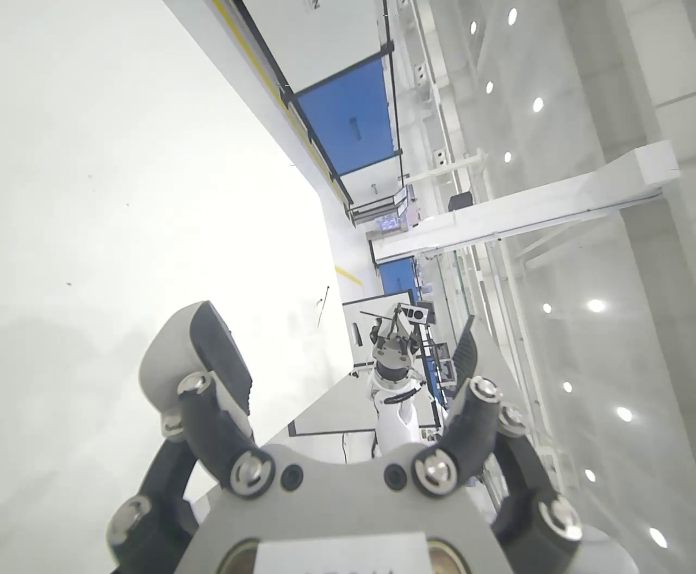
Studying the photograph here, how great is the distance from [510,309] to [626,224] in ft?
8.465

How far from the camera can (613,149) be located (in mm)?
2858

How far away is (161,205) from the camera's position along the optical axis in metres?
0.251

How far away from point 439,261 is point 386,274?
4.705 feet

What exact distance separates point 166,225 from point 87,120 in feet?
0.310

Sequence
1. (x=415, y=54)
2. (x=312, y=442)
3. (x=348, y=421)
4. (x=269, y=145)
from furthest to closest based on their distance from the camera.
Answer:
(x=415, y=54), (x=312, y=442), (x=348, y=421), (x=269, y=145)

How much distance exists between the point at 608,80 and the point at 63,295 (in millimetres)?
4923

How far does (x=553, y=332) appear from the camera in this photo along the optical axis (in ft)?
14.654

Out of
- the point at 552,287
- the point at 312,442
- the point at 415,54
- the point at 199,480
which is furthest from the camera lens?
the point at 415,54

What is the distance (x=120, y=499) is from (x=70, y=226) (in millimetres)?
200

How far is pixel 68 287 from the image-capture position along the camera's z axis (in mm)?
168

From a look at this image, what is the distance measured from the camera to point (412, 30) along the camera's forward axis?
181.57 inches

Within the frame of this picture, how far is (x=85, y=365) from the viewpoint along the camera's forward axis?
16.9cm

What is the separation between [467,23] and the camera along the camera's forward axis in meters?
4.584

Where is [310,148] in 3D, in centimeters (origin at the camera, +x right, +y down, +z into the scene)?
(-37.5, -165.5, 261.6)

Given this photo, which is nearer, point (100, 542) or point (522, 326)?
point (100, 542)

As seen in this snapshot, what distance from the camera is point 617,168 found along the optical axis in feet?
9.108

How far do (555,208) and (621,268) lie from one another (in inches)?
44.73

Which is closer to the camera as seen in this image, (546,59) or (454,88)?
(546,59)

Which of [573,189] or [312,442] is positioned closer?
[312,442]

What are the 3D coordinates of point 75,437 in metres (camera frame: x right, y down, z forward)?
(-0.177, 0.088, 0.155)

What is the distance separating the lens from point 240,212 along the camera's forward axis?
0.379 meters

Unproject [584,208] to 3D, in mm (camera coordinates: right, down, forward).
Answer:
(3178, -1264, 3209)
